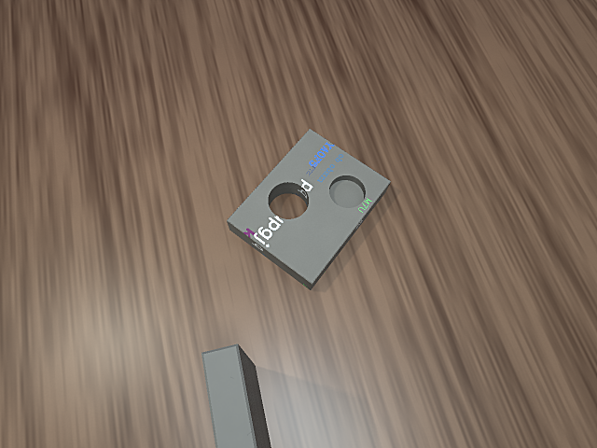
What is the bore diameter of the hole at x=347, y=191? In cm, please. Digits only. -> 2
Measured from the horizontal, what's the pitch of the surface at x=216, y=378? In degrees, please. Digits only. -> 0
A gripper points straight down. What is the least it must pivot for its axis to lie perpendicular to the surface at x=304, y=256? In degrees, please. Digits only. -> 0
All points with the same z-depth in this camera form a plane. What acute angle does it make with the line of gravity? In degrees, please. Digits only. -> 67
